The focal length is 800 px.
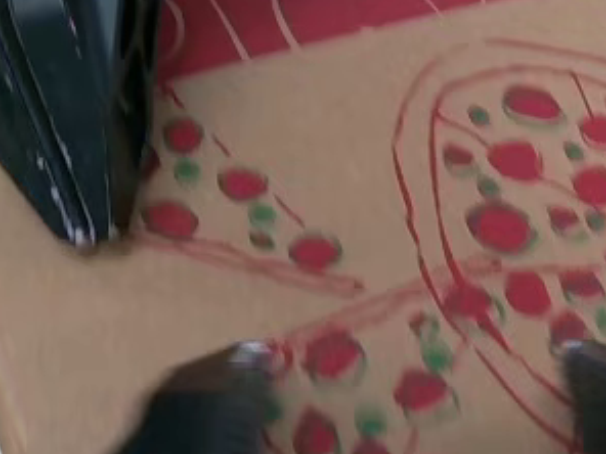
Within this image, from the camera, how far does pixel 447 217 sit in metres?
0.118

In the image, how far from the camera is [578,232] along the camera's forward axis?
0.124m

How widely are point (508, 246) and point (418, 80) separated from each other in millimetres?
38

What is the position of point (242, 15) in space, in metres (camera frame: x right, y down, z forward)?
(-0.010, -0.037, 0.148)

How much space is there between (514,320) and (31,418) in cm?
6.4

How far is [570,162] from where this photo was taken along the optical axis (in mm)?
140

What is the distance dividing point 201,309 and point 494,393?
0.040m

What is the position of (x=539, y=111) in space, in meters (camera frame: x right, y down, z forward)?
(0.044, -0.021, 0.148)

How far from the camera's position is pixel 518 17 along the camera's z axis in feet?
0.528

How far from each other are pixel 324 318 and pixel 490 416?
0.026 metres

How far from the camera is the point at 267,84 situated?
13.4 cm

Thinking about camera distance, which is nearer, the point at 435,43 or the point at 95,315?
the point at 95,315

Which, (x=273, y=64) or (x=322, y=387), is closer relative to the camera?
(x=322, y=387)

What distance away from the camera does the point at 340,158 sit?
122mm

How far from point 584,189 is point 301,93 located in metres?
0.051

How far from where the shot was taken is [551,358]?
107 mm

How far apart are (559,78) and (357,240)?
64 mm

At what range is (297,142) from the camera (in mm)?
124

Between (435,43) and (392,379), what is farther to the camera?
(435,43)

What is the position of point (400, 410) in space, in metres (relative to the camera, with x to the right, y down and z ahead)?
(0.013, 0.024, 0.103)

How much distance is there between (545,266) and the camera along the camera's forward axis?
11.5 centimetres
